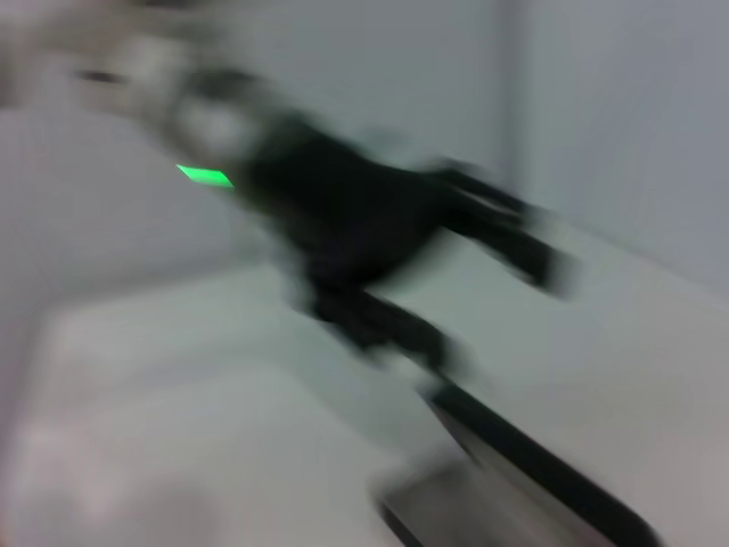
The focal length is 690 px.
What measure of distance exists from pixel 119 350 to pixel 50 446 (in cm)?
13.1

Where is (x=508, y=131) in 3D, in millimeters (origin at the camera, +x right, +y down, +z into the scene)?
(174, -184, 883)

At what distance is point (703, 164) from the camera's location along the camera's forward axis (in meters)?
0.633

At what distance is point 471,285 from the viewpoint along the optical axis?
2.144 feet

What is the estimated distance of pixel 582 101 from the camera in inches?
29.30

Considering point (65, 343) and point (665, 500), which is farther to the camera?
point (65, 343)

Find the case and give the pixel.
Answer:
(535,484)

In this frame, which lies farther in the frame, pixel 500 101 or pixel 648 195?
pixel 500 101

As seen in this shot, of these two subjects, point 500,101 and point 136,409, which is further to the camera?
point 500,101

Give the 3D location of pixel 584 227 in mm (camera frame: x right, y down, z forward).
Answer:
(244, -56, 795)

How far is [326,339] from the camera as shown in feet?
1.955

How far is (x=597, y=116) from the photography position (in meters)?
0.733

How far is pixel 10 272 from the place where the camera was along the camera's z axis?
0.762 m

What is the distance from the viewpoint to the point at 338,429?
485mm

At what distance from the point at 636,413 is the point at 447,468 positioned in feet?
0.457

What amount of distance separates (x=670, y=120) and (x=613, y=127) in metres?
0.074

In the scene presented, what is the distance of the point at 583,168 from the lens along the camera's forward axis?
2.539 feet

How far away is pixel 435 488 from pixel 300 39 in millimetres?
527
